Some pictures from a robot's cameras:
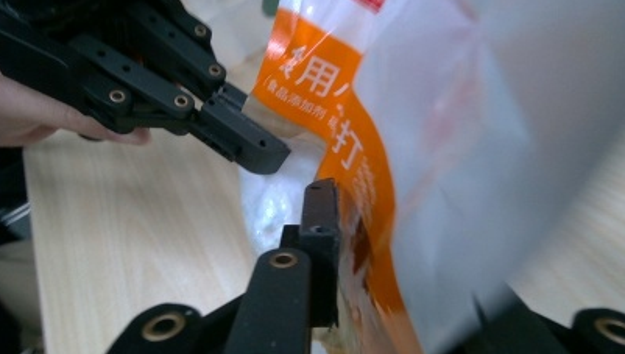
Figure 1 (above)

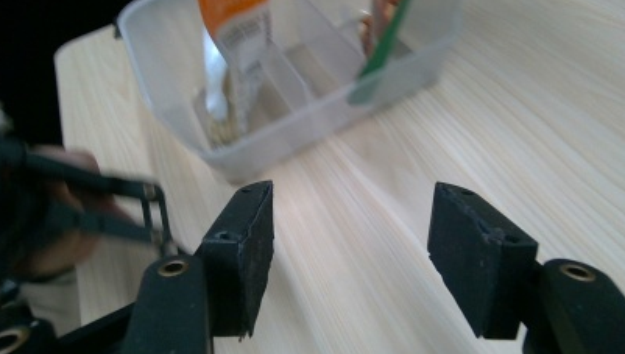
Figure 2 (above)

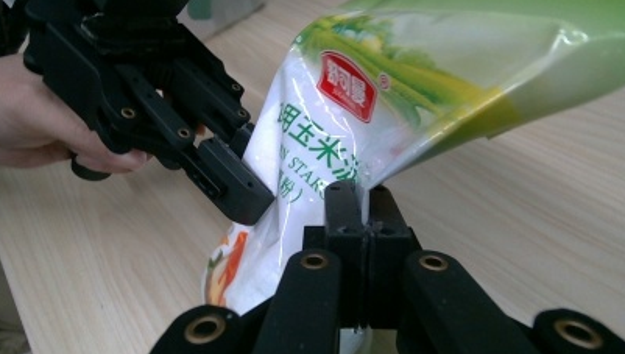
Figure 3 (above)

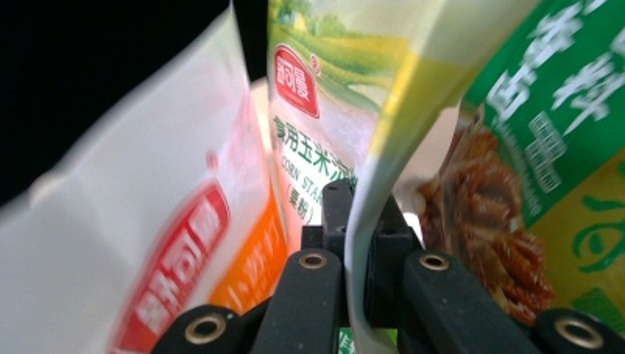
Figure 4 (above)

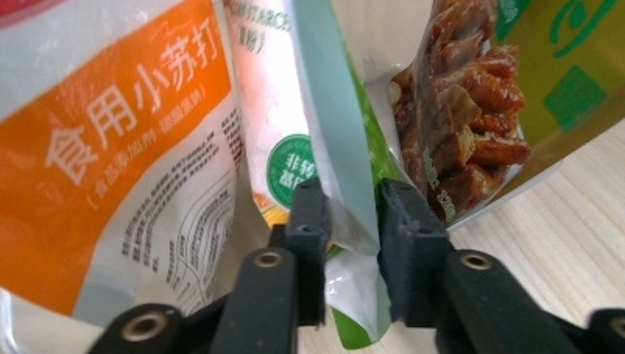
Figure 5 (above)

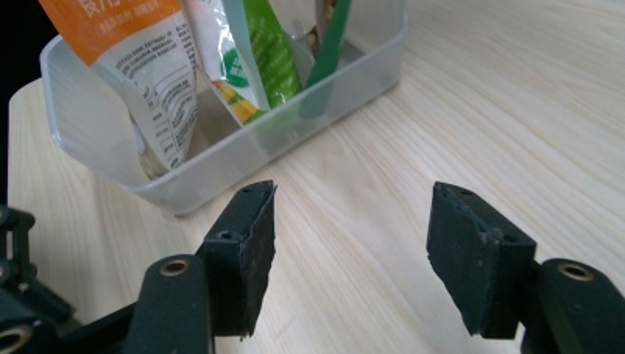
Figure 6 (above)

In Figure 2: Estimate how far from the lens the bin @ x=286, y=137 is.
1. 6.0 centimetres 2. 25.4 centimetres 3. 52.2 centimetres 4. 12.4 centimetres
2.
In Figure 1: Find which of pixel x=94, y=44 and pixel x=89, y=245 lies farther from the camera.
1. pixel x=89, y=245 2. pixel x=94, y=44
1.
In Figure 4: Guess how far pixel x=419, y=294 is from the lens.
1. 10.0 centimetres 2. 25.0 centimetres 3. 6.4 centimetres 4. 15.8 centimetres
3.
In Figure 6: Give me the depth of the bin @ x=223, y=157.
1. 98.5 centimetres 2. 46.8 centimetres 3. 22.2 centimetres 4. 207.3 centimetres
3.
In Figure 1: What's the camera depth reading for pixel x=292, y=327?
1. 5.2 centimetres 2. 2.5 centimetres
1.
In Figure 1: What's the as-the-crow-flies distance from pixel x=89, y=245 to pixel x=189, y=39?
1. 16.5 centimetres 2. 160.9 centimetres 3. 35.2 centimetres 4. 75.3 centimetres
1.
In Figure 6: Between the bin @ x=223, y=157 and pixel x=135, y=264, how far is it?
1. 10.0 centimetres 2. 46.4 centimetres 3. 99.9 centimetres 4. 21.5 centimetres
1.
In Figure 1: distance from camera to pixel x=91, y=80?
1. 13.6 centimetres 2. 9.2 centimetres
1.
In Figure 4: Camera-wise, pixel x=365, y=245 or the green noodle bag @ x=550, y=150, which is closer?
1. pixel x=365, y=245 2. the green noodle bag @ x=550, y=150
1.
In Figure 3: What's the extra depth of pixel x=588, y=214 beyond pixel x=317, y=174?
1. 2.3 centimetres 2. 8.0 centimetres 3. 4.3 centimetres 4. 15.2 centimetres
2.
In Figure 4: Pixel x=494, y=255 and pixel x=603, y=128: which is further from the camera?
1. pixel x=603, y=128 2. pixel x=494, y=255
2.
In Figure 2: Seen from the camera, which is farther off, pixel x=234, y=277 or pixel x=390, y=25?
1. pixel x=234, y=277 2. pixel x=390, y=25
2.
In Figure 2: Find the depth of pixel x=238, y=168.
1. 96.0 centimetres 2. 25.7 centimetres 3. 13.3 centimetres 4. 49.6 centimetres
2.
